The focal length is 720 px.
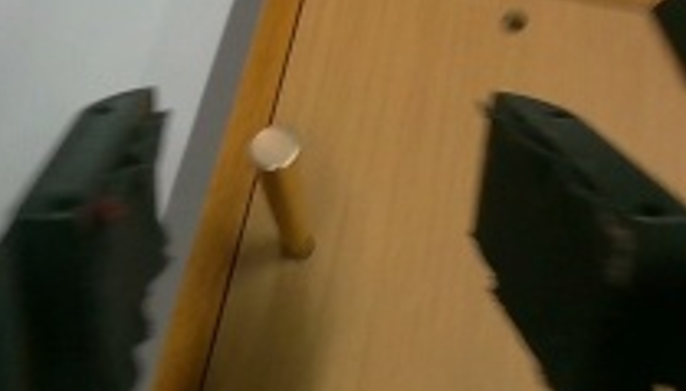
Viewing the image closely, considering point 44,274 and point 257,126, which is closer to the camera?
point 44,274

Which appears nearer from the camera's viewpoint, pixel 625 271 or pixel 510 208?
pixel 625 271

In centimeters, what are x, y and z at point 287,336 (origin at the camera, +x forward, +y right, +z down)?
(14.1, -1.1, 2.7)

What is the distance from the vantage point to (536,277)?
89 millimetres

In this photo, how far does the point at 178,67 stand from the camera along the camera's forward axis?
0.176 meters

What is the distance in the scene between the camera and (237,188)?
149 millimetres

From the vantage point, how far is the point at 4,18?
0.544 feet

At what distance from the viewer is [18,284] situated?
2.78 inches

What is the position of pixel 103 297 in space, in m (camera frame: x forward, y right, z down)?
(0.076, -0.026, 0.011)

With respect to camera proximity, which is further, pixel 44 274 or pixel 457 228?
pixel 457 228

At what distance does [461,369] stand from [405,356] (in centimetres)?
1.1

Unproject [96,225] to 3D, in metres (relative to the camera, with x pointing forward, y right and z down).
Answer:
(0.074, -0.026, 0.003)

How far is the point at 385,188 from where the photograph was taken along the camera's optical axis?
15.5 cm

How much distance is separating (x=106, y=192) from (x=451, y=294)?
0.293ft

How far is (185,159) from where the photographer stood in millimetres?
168

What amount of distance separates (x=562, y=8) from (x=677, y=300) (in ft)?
0.390

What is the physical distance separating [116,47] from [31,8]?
2.4 cm

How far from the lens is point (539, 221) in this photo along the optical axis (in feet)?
0.289

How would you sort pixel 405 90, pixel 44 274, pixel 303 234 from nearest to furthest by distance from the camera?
1. pixel 44 274
2. pixel 303 234
3. pixel 405 90

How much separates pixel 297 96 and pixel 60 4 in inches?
2.69

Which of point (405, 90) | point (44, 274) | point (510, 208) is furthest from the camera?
point (405, 90)

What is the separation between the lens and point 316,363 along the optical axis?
14.0cm
